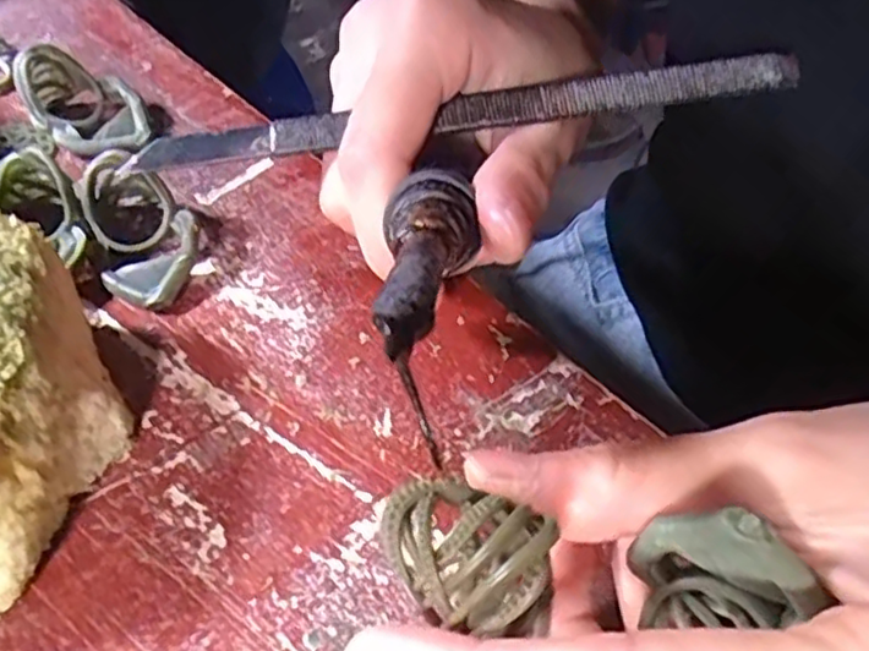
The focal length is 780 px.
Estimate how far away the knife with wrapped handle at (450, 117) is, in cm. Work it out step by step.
Endpoints: (125, 164), (797, 65)
Physical size ≈ 16.7 cm
Size in the image = sqrt((797 - 125)^2 + (164 - 65)^2) = 679 px
Distance = focal length * physical size / size in the image = 780 * 16.7 / 679 = 19.2 cm
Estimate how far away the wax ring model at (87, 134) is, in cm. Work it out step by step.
Endpoints: (11, 67), (150, 137)
Physical size ≈ 5.1 cm
Size in the image = sqrt((150 - 11)^2 + (137 - 67)^2) = 156 px
Distance = focal length * physical size / size in the image = 780 * 5.1 / 156 = 25.5 cm
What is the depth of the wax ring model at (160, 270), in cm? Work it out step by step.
Endpoints: (108, 291), (196, 220)
Physical size ≈ 3.2 cm
Size in the image = sqrt((196 - 108)^2 + (291 - 220)^2) = 113 px
Distance = focal length * physical size / size in the image = 780 * 3.2 / 113 = 22.1 cm
